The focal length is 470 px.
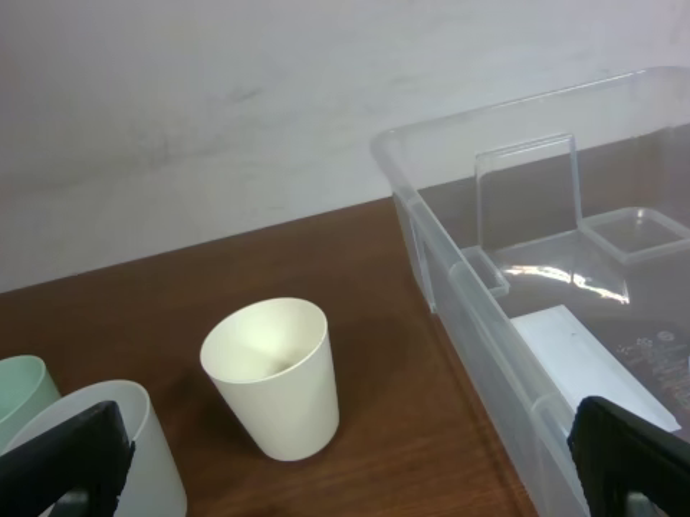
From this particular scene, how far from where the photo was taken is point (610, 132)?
16.59 inches

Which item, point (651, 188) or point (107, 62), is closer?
point (651, 188)

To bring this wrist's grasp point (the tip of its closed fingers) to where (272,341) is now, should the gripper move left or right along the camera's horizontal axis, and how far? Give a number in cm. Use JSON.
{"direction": "left", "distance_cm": 5.1}

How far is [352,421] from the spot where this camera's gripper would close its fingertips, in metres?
0.240

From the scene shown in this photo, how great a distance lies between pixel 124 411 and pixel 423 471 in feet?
0.598

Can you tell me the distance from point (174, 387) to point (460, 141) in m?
0.326

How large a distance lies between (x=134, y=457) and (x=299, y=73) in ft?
1.537

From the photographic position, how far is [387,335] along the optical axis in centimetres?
39.2

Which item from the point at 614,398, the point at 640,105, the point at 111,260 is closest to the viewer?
the point at 614,398

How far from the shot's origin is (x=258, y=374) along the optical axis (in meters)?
0.325

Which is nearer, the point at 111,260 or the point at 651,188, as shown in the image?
the point at 651,188

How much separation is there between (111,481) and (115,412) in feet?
0.042

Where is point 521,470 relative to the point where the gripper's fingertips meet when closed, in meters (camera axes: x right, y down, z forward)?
(0.096, 0.082, 0.157)

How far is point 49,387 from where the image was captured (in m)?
0.298

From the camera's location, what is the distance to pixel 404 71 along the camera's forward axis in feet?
1.886

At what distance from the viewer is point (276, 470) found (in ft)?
0.987

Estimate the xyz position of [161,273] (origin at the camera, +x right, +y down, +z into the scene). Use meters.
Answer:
(-0.230, 0.019, 0.592)

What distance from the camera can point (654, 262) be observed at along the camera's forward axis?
0.392 meters

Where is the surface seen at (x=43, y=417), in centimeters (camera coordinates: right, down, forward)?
(-16.8, 8.9, 26.2)

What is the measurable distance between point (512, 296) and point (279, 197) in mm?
351

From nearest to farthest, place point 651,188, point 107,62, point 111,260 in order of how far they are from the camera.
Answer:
point 651,188, point 107,62, point 111,260

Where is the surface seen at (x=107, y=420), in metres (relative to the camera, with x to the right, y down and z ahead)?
(-0.045, 0.031, 0.089)

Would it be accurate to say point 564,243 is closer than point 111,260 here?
Yes

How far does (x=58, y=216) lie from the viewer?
24.25 inches

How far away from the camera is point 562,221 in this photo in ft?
1.482

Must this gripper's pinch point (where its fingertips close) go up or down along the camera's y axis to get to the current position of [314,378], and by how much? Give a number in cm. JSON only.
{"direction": "down", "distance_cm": 3.4}

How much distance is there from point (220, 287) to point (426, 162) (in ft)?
0.867
